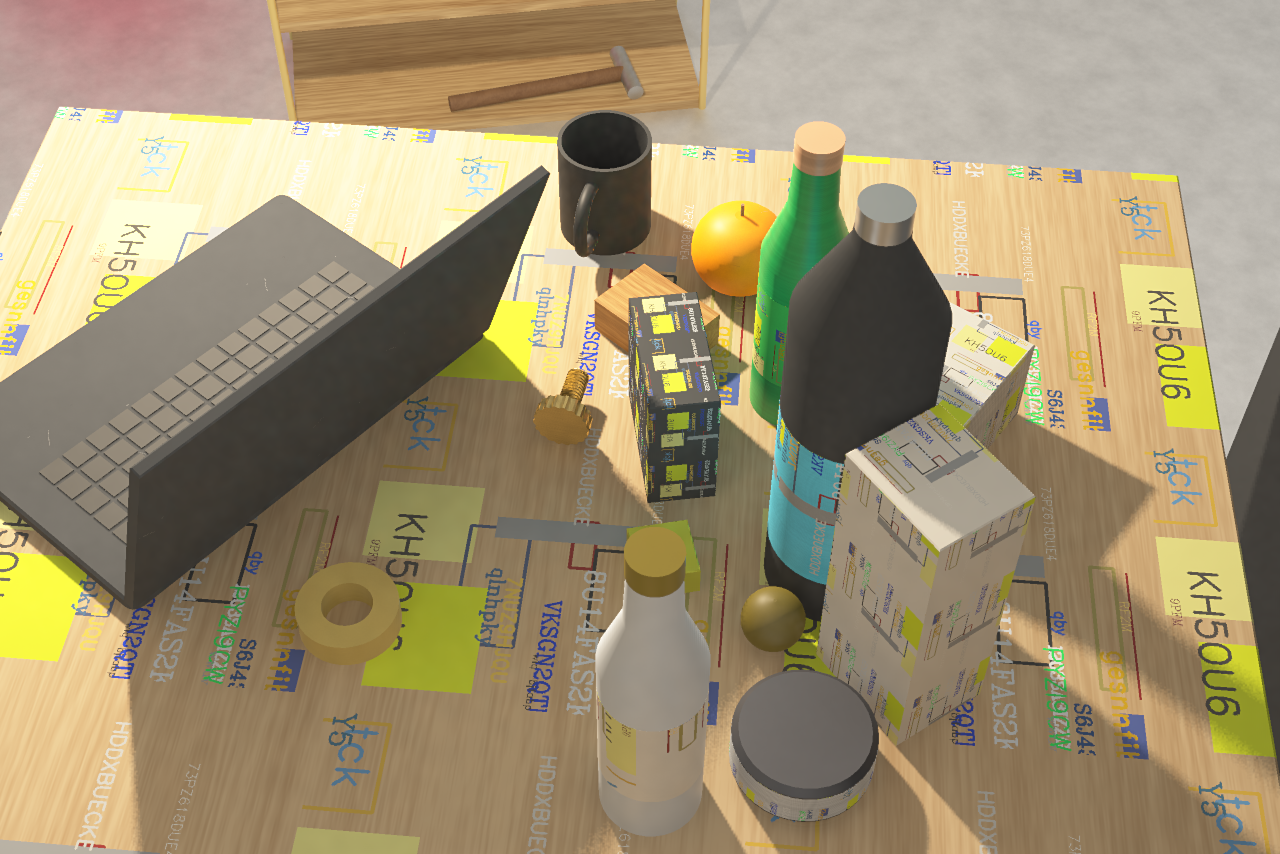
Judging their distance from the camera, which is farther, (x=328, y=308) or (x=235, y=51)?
(x=235, y=51)

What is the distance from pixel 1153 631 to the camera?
108.9 centimetres

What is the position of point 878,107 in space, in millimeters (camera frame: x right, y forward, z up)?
(390, 2865, 523)

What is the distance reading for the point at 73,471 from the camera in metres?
1.153

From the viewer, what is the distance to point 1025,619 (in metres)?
1.094

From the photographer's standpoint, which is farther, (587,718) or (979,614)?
(587,718)

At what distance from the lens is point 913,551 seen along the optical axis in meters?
0.912

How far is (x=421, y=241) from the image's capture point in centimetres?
131.5

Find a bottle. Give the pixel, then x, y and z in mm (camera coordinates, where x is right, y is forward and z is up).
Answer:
(652, 693), at (6, 887, -135)

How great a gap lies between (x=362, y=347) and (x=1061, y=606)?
46.3cm

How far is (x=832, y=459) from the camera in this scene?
97.5 centimetres

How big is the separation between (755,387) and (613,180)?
188mm

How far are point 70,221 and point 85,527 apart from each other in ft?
1.017

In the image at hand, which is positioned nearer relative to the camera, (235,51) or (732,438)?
(732,438)

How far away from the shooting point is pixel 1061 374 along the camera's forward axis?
123.0cm

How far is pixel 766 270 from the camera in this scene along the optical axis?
1105mm

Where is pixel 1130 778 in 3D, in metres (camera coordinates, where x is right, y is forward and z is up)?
(0.286, 1.022, -0.205)

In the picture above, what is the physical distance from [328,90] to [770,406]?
1.855m
